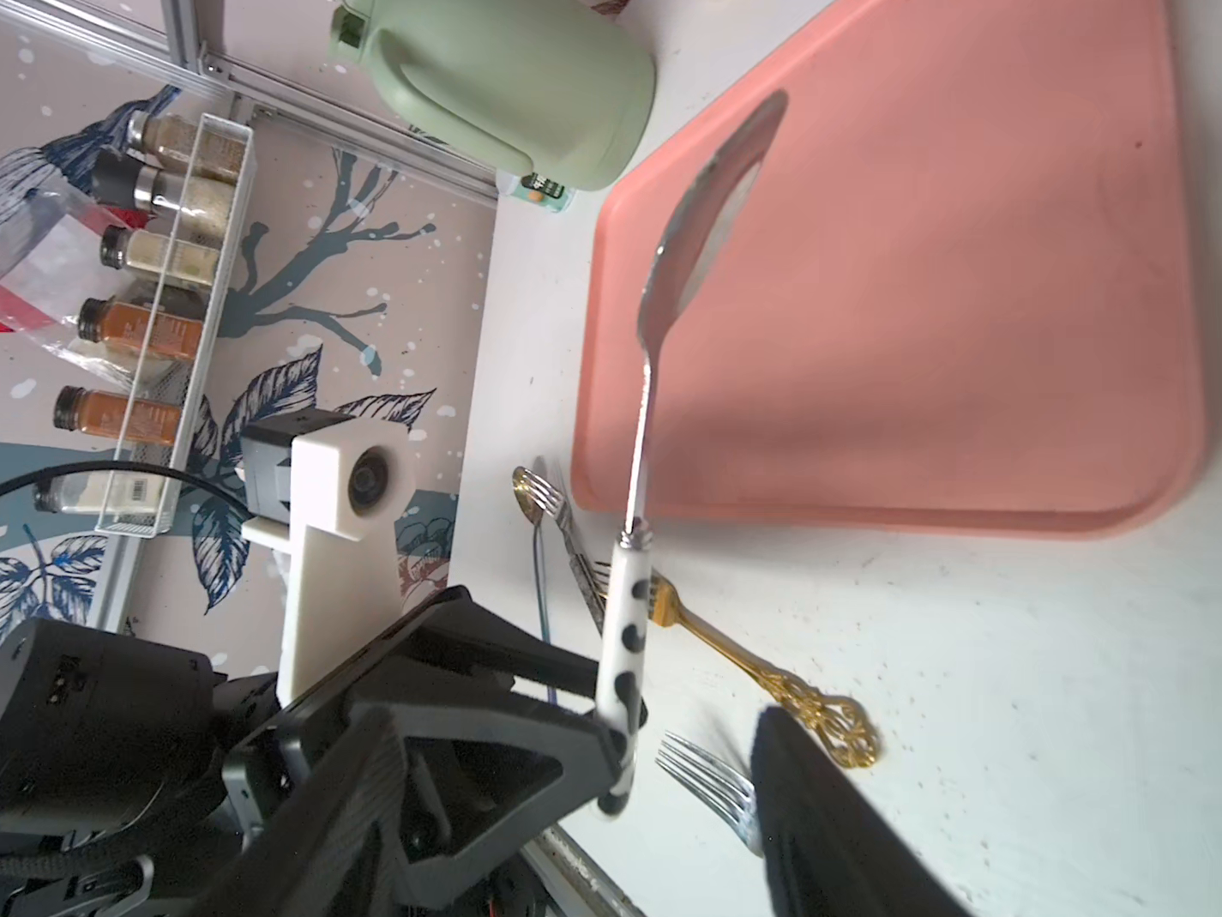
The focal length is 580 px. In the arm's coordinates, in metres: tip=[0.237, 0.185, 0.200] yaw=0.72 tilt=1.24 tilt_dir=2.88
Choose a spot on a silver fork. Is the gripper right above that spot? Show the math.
Silver fork: at (712, 780)
Where the gripper would land: (1094, 726)
Error right in the image ≈ -0.183 m
Error up in the image ≈ -0.031 m
Image right, in the arm's axes = (cos(yaw), sin(yaw)) = (cos(0.72), sin(0.72)) = (0.752, 0.659)
Image up, in the arm's axes = (-sin(yaw), cos(yaw)) = (-0.659, 0.752)
Move = error right · image right + error up · image up = -0.183 · (0.752, 0.659) + (-0.031) · (-0.659, 0.752) = (-0.117, -0.144) m
Target = tip + move = (0.237, 0.185) + (-0.117, -0.144) = (0.120, 0.041) m
Distance to move = √((-0.117)² + (-0.144)²) = 0.186 m
Lined up (within 0.02 m)? 0.186 ≥ 0.02, so no
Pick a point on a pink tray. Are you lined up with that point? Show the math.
Pink tray: at (935, 346)
Where the gripper would land: (1094, 726)
Error right in the image ≈ -0.012 m
Error up in the image ≈ 0.136 m
Image right, in the arm's axes = (cos(yaw), sin(yaw)) = (cos(0.72), sin(0.72)) = (0.752, 0.659)
Image up, in the arm's axes = (-sin(yaw), cos(yaw)) = (-0.659, 0.752)
Move = error right · image right + error up · image up = -0.012 · (0.752, 0.659) + 0.136 · (-0.659, 0.752) = (-0.099, 0.094) m
Target = tip + move = (0.237, 0.185) + (-0.099, 0.094) = (0.138, 0.279) m
Distance to move = √((-0.099)² + 0.094²) = 0.137 m
Lined up (within 0.02 m)? 0.137 ≥ 0.02, so no
